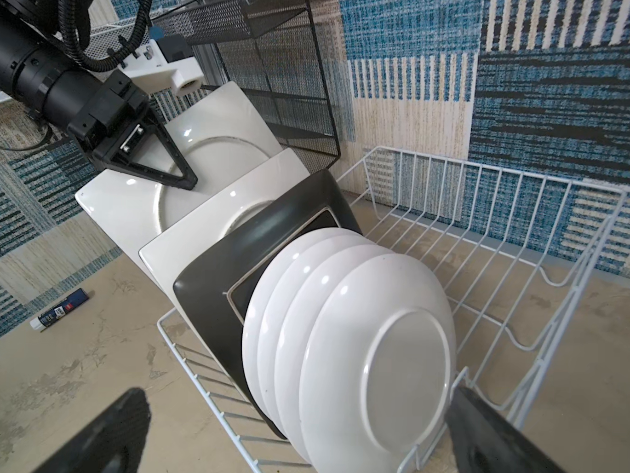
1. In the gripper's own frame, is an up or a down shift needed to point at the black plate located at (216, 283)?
down
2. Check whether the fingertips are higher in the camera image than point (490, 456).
yes
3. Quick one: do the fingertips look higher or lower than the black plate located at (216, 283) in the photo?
lower
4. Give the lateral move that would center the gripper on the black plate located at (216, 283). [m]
0.070 m to the left
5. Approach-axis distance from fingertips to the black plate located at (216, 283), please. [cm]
16.6 cm
